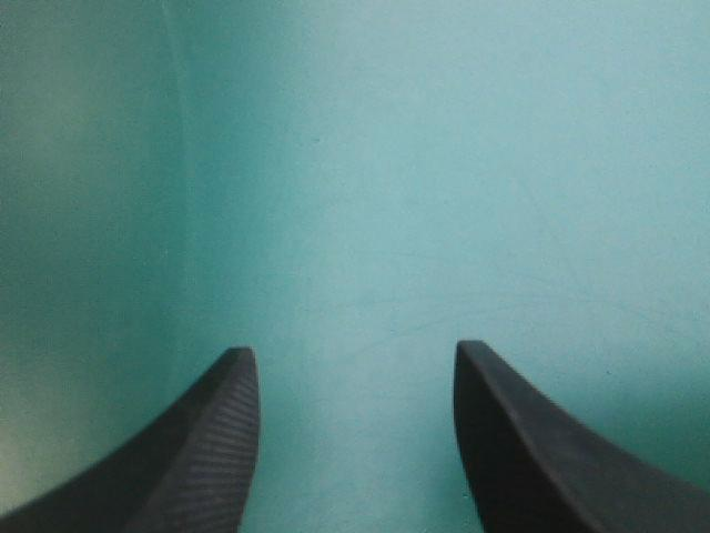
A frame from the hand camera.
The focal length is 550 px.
### From the viewpoint of this shot, is point (117,101) under 20 centimeters away?
no

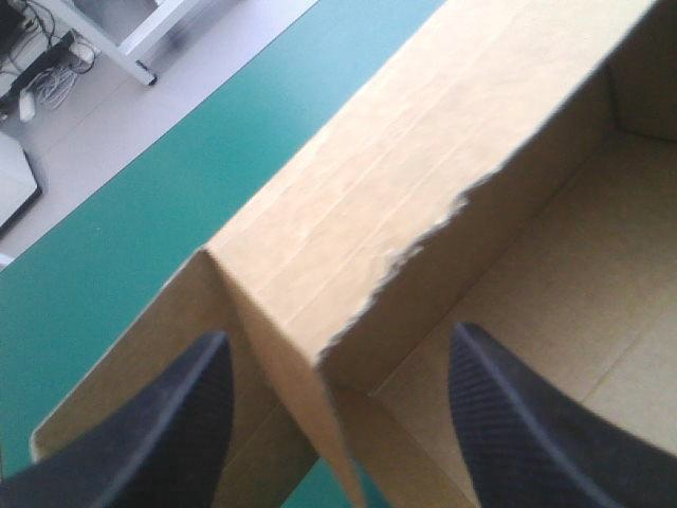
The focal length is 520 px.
### From the viewpoint of this shot, is point (522,369) under 5 centimeters away?
no

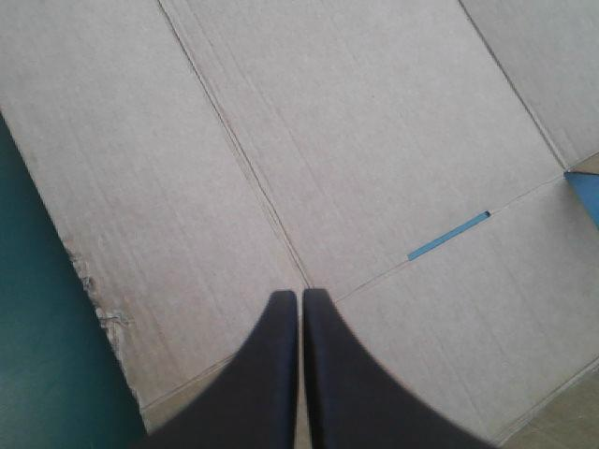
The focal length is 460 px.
### From the viewpoint of this shot, is point (29,257) under 55 centimeters away?
yes

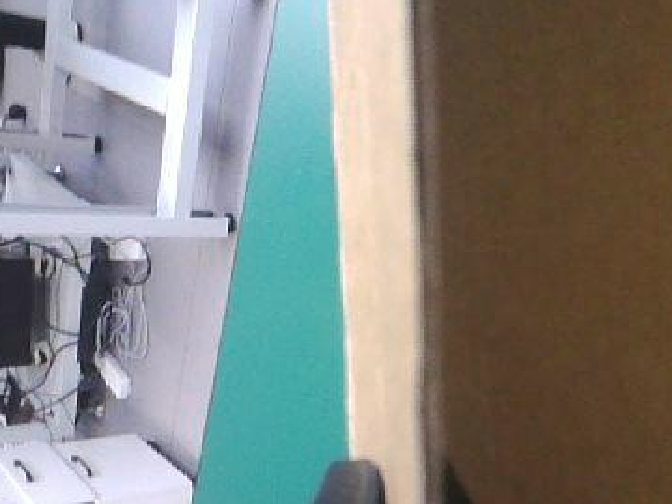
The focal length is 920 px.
### From the viewpoint of this shot, is point (94,374) under 600 centimeters away?
yes

